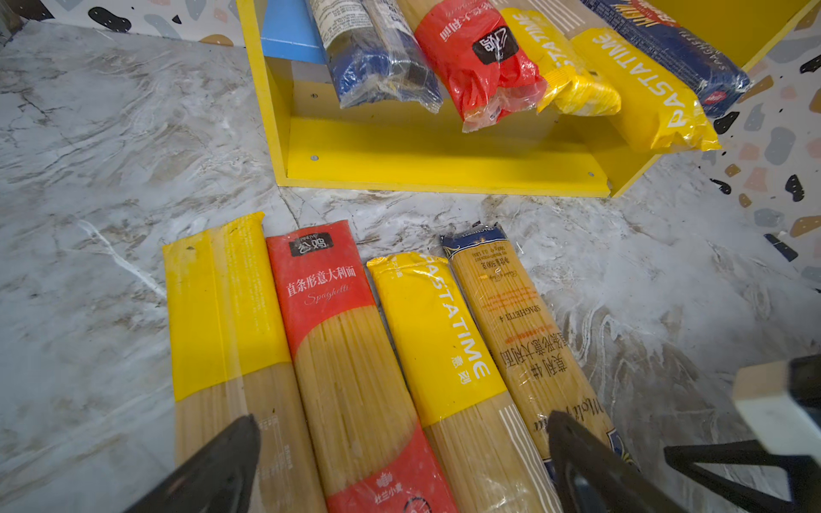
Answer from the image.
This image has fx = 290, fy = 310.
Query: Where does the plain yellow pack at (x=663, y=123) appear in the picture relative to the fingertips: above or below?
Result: above
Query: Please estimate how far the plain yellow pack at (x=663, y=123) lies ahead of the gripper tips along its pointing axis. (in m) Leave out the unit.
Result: 0.20
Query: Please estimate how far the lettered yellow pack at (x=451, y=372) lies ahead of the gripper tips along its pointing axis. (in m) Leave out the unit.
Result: 0.12
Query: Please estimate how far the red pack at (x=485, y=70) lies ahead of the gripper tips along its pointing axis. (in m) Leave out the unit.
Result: 0.19
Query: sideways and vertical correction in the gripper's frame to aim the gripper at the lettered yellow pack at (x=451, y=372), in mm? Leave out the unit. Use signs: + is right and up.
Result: [41, -91]
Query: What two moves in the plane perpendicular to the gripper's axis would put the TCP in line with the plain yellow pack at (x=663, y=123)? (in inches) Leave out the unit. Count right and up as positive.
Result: [8, 3]
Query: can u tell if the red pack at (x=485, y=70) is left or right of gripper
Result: right
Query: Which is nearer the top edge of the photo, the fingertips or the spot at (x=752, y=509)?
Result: the fingertips
